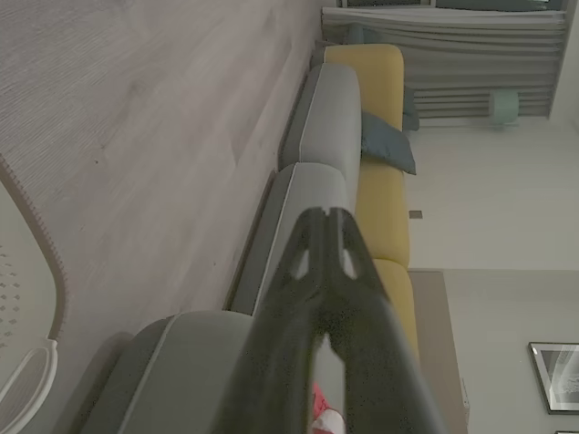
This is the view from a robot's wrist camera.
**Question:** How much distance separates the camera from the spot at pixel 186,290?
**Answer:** 1233 millimeters from the camera.

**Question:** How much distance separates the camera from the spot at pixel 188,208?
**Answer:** 1229 millimeters from the camera.

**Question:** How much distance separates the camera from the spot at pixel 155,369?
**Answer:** 793 millimeters from the camera.

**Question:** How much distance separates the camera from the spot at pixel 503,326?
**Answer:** 2840 millimeters from the camera.

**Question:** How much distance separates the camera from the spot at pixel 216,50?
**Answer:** 1395 millimeters from the camera.

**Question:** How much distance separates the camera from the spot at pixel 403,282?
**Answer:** 2379 millimeters from the camera.

